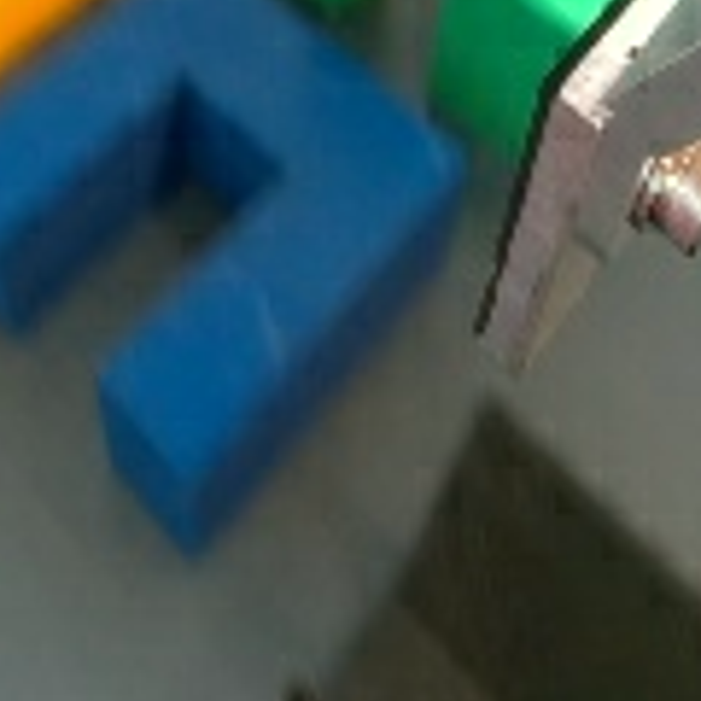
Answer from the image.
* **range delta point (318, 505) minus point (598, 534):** 3.6cm.
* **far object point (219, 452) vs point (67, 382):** Point (67, 382).
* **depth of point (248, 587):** 21.2cm.
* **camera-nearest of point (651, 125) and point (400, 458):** Point (651, 125).
